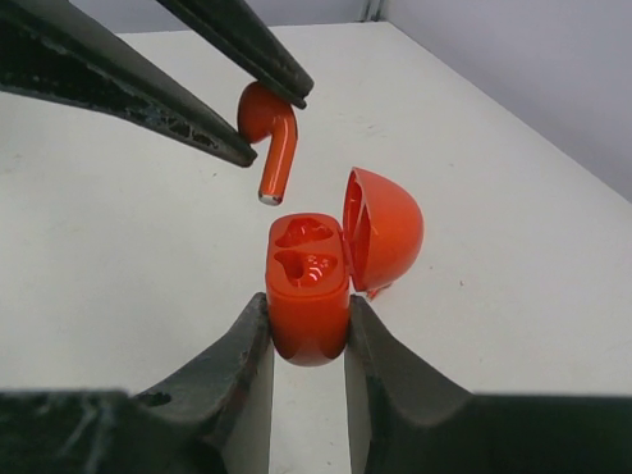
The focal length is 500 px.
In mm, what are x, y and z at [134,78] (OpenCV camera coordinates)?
(-33, -29, 92)

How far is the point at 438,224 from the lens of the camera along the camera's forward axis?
0.464 meters

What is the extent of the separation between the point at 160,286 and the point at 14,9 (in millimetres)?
295

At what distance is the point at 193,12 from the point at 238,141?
33 mm

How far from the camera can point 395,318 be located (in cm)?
37.4

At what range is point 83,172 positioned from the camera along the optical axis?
0.422 metres

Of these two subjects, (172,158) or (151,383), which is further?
(172,158)

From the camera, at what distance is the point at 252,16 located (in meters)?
0.099

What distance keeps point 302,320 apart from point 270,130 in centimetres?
4.6

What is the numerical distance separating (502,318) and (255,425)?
34.4cm

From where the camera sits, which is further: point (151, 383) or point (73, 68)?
point (151, 383)

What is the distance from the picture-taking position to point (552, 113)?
0.640 metres

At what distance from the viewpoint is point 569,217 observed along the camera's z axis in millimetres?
517

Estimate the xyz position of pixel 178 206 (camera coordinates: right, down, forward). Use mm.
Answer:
(-114, -25, 414)

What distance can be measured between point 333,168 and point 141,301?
235 millimetres

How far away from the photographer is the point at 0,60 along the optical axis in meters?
0.077

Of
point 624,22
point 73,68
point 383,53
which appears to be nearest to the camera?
point 73,68

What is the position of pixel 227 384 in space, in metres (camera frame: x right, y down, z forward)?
(-0.015, 0.024, 0.082)

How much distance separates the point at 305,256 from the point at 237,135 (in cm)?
3.4

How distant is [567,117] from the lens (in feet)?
2.043

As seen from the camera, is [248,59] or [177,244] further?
[177,244]

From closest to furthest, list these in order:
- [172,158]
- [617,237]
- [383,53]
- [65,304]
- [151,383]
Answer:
[151,383] → [65,304] → [172,158] → [617,237] → [383,53]

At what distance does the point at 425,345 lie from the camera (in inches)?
14.24
